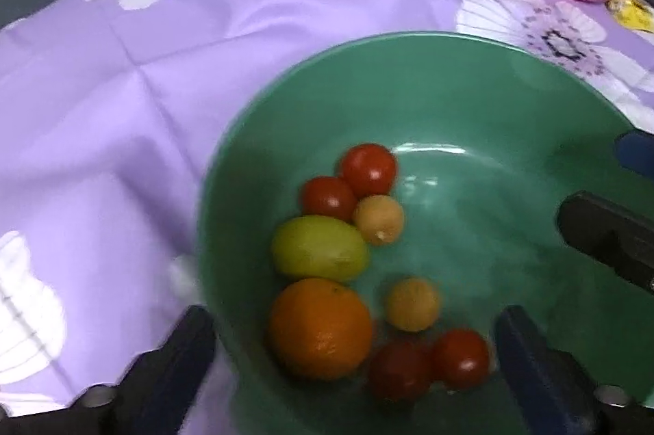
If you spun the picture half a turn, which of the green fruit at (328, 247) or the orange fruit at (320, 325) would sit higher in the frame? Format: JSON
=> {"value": "the orange fruit"}
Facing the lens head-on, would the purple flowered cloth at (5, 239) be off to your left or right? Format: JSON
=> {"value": "right"}
